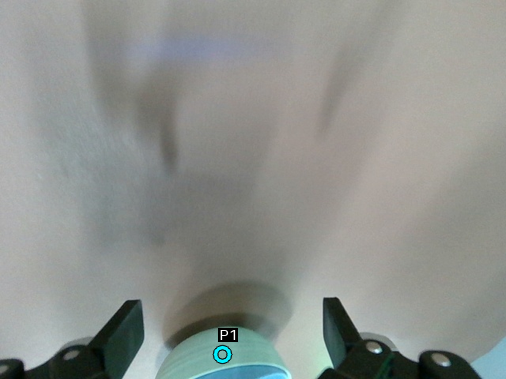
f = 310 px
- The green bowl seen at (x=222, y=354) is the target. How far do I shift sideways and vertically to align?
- left 1.7 centimeters, down 9.4 centimeters
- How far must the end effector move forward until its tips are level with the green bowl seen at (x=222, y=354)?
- approximately 9.1 centimeters
